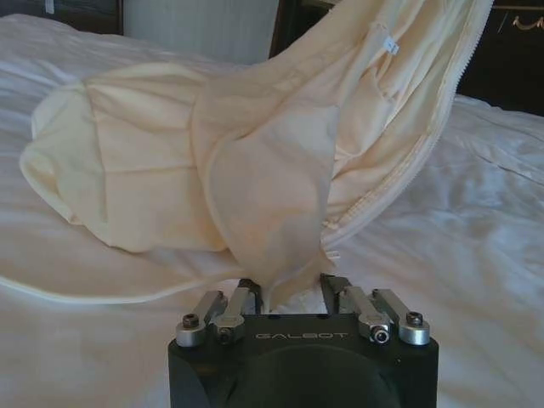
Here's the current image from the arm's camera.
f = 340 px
> How far away from the viewer does the surface at (480, 376) sit? No need to be exact.
22 centimetres
> distance camera the surface at (131, 304)
No need to be exact.
20 centimetres
> I'd like the distance from the camera to the surface at (257, 53). No need to be exact.
373 centimetres
> So how far away from us is the surface at (110, 231) in this picture? No need to be exact.
23 centimetres
> The surface at (396, 274) or the surface at (168, 149), farther from camera?
The surface at (396, 274)
